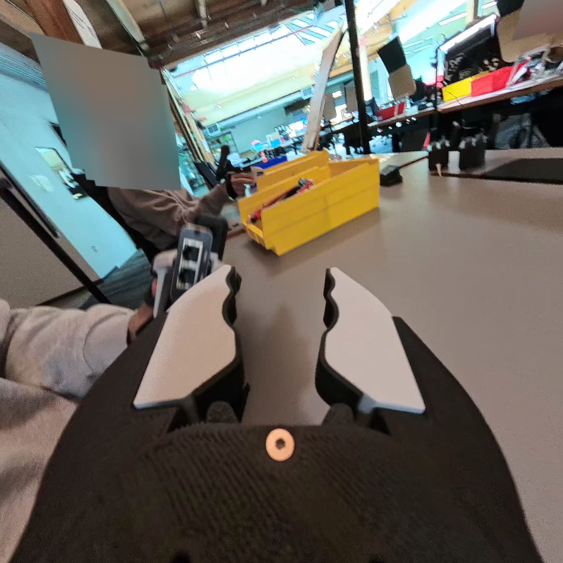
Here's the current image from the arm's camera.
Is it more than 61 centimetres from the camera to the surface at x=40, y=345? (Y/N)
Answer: N
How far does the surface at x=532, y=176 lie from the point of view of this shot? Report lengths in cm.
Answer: About 42.5 centimetres
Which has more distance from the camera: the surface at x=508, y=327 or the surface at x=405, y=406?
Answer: The surface at x=508, y=327
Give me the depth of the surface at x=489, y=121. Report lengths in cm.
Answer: About 163.5 centimetres
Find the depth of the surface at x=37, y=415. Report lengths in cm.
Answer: About 25.4 centimetres
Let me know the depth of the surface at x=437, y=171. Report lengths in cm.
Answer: About 61.4 centimetres
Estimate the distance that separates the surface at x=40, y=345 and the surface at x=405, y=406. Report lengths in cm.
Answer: About 43.5 centimetres
